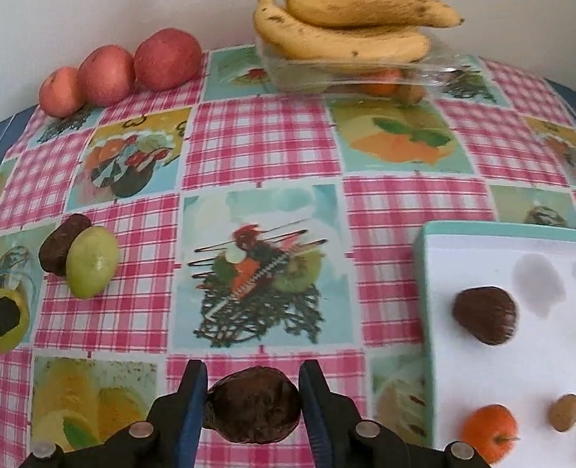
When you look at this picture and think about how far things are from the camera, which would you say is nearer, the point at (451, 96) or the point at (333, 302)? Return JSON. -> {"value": "point at (333, 302)"}
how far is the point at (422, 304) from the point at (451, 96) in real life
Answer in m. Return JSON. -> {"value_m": 0.261}
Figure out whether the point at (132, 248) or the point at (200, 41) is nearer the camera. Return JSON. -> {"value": "point at (132, 248)"}
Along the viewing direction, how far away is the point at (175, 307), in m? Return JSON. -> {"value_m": 0.201}
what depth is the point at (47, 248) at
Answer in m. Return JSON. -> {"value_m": 0.198}
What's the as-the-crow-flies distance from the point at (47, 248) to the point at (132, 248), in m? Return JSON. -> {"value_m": 0.071}
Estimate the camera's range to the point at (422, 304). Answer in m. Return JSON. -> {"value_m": 0.179}
